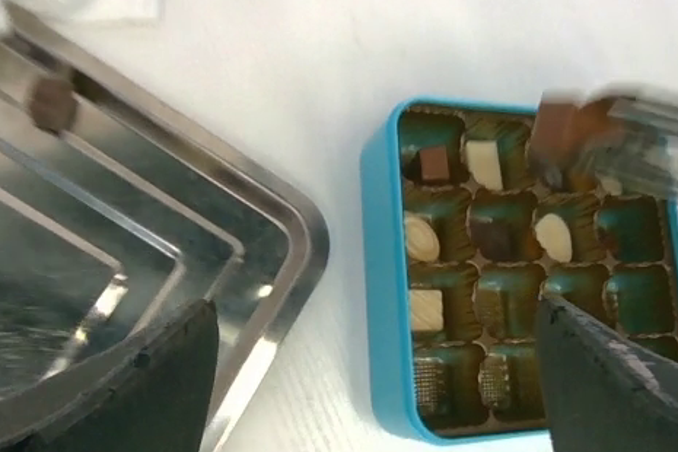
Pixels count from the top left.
1. If the gripper moves 50 millimeters in the direction it points, is it still short of the square stainless steel tray at 96,225, or not?
yes
2. Would you need to slide right to line up with the square stainless steel tray at 96,225?
no
